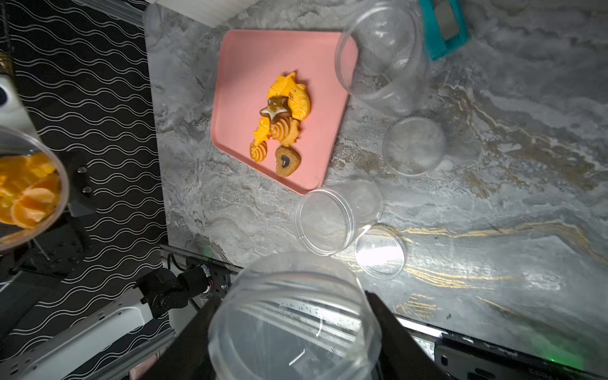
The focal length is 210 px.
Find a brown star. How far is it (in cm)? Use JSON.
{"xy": [277, 110], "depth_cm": 32.6}
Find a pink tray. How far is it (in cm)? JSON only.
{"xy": [252, 64], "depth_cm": 39.8}
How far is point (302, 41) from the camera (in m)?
0.330
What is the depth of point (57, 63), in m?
0.580
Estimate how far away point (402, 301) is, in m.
0.278
